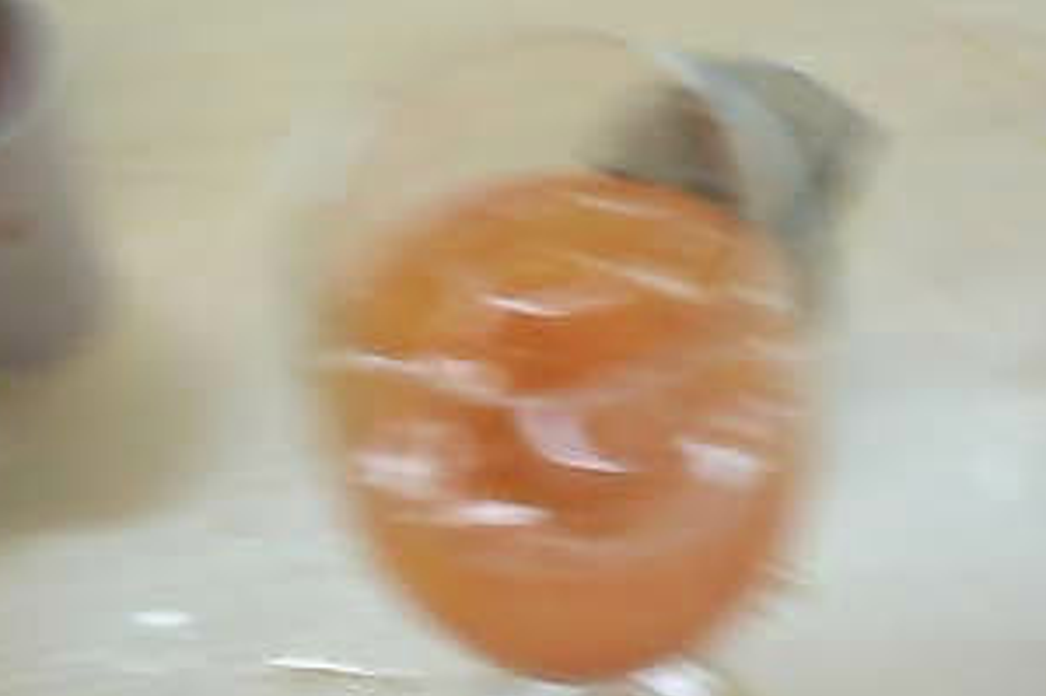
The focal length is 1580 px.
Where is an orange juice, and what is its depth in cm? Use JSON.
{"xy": [561, 358], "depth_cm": 23.0}
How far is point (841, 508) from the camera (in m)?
0.406
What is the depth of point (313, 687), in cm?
39.8
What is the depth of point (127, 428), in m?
0.448
